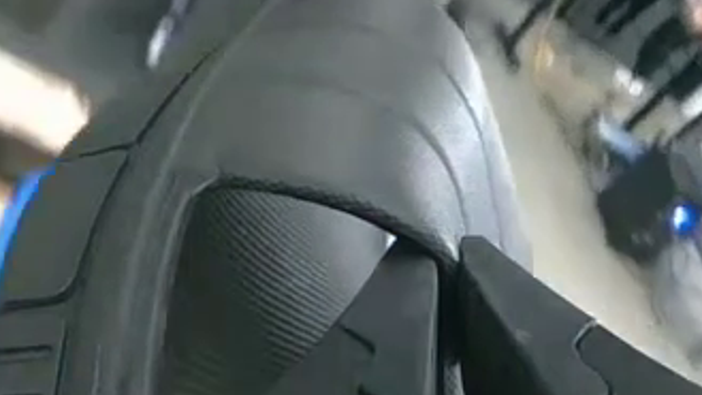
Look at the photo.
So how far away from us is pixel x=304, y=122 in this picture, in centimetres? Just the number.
11.5
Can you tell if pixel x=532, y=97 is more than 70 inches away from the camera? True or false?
True
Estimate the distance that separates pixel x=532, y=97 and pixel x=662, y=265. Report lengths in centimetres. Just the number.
135.1
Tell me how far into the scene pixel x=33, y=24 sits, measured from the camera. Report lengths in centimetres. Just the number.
179.5
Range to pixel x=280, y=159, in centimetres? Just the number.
10.8
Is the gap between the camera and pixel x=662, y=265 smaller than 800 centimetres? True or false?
True
